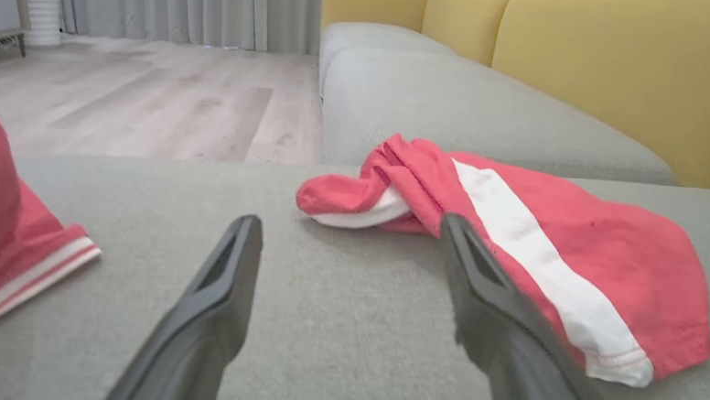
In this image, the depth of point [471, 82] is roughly 112.2 cm.
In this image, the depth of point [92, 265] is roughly 28.0 cm.
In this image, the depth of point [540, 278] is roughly 25.1 cm.
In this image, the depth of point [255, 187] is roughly 40.8 cm.
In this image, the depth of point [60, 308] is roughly 24.5 cm.
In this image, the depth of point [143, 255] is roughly 29.5 cm.
